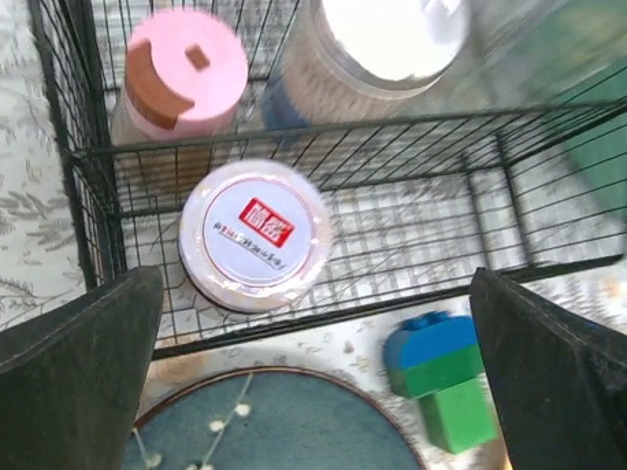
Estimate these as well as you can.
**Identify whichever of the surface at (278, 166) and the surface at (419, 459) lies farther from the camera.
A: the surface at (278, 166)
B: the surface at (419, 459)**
B: the surface at (419, 459)

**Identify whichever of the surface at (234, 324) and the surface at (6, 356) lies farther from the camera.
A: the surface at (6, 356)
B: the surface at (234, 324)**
B: the surface at (234, 324)

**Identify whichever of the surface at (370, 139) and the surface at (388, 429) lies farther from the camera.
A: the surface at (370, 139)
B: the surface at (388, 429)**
B: the surface at (388, 429)

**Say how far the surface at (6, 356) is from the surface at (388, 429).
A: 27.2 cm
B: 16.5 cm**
A: 27.2 cm

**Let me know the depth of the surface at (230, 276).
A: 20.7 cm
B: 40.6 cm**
A: 20.7 cm

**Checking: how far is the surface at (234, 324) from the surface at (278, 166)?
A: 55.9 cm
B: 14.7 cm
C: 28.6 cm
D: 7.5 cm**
B: 14.7 cm

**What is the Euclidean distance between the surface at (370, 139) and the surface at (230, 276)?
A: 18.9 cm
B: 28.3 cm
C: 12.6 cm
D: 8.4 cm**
D: 8.4 cm

